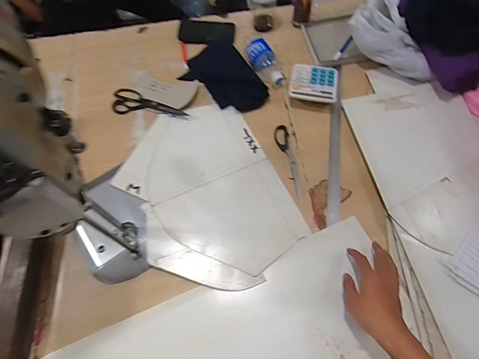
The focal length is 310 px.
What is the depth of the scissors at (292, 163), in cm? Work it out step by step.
Edges: (276, 126), (302, 201)
Real size parallel to the image plane ≈ 18.8 cm
Size in the image = √((302 − 276)² + (201 − 126)²) = 79 px
Depth = focal length × real size ÷ size in the image = 310 × 18.8 ÷ 79 = 73.8 cm
